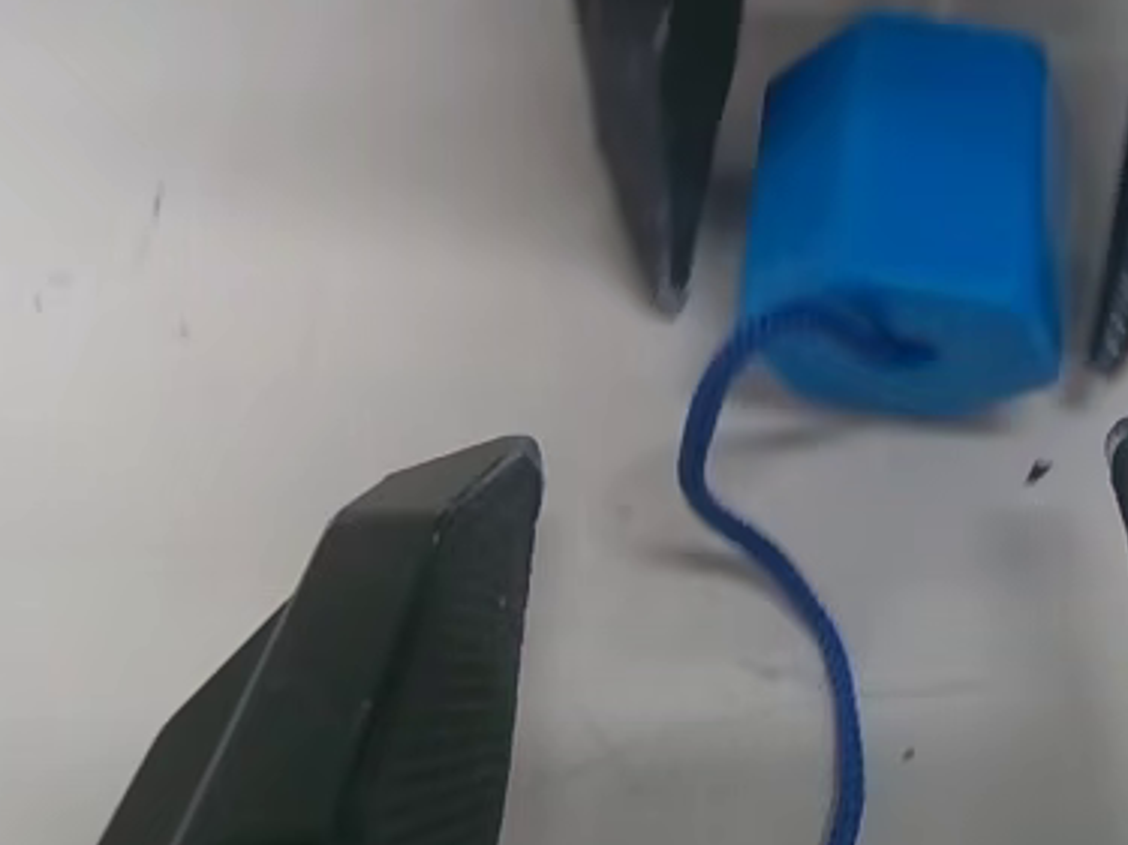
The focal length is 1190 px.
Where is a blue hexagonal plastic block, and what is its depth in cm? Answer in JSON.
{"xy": [906, 166], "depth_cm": 10.8}
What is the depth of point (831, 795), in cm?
10.2
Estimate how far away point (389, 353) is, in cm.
12.1
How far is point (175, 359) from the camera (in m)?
0.122
